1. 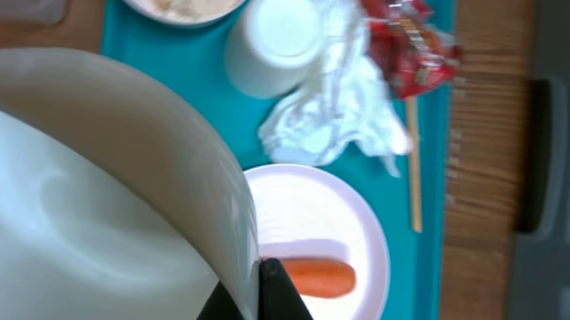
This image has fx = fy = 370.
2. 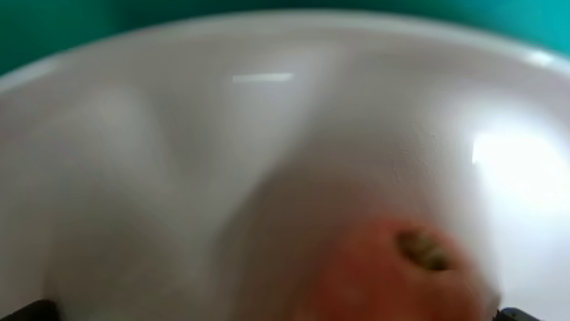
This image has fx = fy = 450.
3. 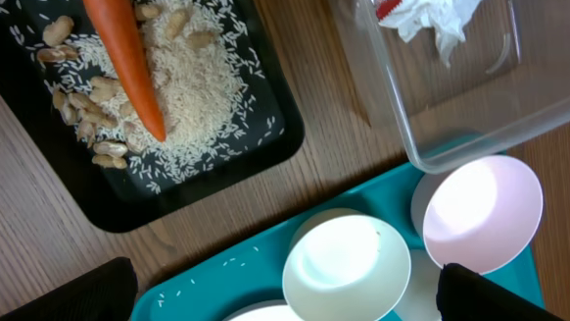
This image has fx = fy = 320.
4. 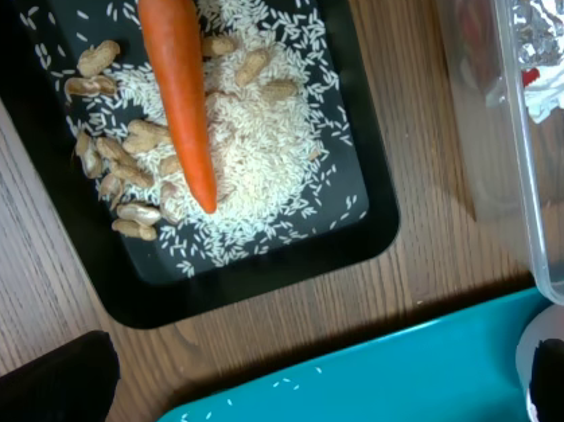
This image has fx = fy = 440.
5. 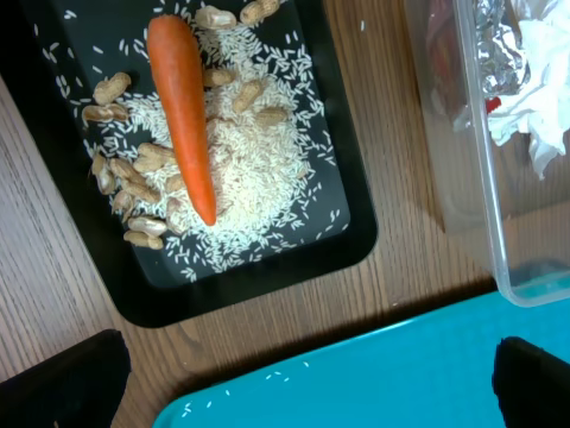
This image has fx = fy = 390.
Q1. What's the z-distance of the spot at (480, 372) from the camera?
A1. Roughly 0.352 m from the viewpoint.

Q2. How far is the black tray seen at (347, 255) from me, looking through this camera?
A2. Estimated at 0.285 m.

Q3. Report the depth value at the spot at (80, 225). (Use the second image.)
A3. The depth is 0.084 m.

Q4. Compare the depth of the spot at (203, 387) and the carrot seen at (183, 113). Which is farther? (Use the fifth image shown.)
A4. The more distant is the spot at (203, 387).

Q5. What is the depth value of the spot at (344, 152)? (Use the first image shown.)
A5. 0.338 m from the camera.

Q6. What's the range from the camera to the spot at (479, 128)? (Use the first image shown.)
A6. Looks like 0.374 m.

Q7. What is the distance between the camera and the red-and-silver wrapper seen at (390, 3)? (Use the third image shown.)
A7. Around 0.248 m.

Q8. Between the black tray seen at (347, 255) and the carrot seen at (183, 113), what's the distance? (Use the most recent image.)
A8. Estimated: 0.149 m.

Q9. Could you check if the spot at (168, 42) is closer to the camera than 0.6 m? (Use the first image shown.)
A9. Yes

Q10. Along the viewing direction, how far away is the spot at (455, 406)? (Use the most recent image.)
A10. 0.360 m or so.

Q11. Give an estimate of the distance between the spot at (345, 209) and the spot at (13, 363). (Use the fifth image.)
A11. ~0.288 m

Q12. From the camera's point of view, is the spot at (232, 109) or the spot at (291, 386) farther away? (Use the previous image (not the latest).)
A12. The spot at (291, 386) is farther.

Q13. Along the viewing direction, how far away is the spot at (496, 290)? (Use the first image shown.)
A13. Maybe 0.381 m.

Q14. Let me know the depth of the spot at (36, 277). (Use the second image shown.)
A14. Approximately 0.089 m.

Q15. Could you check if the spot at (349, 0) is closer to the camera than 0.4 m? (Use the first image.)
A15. Yes

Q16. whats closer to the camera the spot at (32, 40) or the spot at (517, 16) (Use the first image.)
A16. The spot at (32, 40) is closer to the camera.

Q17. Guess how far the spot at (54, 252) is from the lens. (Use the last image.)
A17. 0.297 m or so.

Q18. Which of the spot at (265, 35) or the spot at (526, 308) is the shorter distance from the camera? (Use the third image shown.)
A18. That would be the spot at (526, 308).

